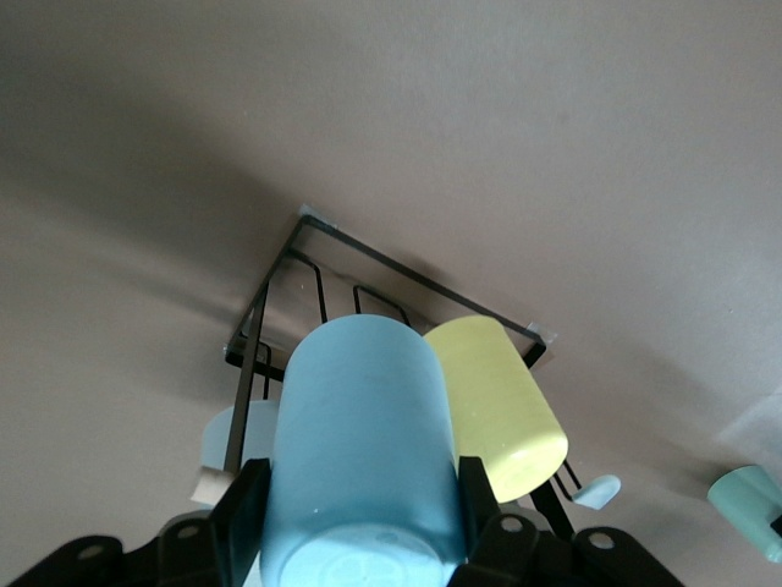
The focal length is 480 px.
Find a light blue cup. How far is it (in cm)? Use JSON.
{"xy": [362, 513], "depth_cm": 11.7}
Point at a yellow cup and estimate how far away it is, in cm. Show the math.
Pixel: (506, 424)
Edge pixels: (444, 324), (536, 487)
Size in pixels = sqrt((536 - 444)^2 + (487 - 324)^2) = 187 px
True size ≈ 10.4 cm
Distance = focal length * true size / size in pixels = 480 * 10.4 / 187 = 26.7 cm
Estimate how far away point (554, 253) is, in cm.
37.1
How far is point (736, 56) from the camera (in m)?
0.310
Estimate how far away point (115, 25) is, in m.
0.250
